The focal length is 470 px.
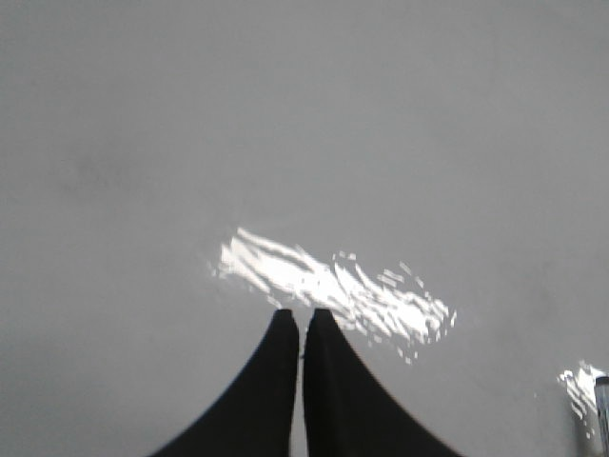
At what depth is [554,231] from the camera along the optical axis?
385 millimetres

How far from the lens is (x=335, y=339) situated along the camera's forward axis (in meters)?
0.097

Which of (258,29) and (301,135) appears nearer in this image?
(301,135)

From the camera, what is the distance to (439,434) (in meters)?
0.275

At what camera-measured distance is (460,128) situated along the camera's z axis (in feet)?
1.282

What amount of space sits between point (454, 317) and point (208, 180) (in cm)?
18.2

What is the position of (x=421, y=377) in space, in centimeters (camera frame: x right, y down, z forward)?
(7.0, 10.1, 28.4)

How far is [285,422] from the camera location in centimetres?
7.0

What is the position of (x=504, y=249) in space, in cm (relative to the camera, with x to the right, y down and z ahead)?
(15.0, 3.0, 35.5)

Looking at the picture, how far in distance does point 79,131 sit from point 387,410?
0.248 meters

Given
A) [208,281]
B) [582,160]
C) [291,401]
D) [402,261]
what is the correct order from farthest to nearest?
1. [582,160]
2. [402,261]
3. [208,281]
4. [291,401]

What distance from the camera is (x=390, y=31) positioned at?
15.90 inches

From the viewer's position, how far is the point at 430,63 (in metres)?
0.407

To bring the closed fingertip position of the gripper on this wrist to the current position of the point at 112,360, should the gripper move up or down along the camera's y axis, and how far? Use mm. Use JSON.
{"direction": "down", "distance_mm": 38}

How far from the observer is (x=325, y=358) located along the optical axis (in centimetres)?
8.8

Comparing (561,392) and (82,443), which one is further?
(561,392)

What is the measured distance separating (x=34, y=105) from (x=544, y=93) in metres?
0.429

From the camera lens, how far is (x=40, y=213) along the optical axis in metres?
0.239

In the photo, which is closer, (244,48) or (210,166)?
(210,166)

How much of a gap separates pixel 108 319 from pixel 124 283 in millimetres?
19

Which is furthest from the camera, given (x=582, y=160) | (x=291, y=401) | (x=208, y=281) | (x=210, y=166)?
(x=582, y=160)

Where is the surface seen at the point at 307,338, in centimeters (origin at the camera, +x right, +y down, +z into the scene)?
(0.1, 2.7, 10.0)

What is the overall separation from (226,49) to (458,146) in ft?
0.640

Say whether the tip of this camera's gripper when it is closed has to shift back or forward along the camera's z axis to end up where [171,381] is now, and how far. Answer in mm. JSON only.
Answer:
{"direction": "forward", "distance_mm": 114}

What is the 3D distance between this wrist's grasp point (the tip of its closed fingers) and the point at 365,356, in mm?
173

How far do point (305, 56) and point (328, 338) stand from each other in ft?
0.969

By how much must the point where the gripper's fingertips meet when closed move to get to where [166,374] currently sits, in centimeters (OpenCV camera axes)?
(-6.7, 4.7, 11.4)
